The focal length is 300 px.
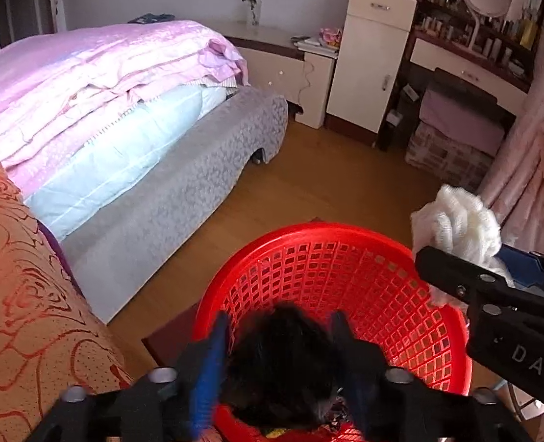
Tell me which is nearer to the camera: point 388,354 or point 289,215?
point 388,354

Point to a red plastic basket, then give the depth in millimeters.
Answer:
(327,262), 273 millimeters

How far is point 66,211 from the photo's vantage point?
561mm

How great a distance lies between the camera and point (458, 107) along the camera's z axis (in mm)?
1118

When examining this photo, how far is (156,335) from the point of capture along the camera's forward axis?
13.52 inches

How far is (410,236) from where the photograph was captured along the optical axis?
1.006m

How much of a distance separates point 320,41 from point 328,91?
0.846ft

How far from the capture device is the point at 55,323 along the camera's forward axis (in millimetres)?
128

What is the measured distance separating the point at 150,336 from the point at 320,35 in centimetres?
140.7

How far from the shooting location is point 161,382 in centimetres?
7.0

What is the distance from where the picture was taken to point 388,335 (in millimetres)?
273

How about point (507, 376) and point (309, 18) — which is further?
point (309, 18)

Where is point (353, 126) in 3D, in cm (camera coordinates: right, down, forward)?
(39.5, -46.9, 139.6)

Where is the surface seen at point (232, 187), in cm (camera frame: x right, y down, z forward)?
(-13.3, -11.3, 101.6)

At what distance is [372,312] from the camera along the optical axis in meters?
0.284

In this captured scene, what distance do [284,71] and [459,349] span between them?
1457 millimetres

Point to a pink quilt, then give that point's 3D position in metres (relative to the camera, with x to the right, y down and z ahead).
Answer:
[82,81], at (-0.411, -0.312, 0.513)

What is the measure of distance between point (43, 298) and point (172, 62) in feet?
2.440

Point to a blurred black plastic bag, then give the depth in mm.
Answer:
(283, 360), 97 mm

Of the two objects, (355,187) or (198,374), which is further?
(355,187)
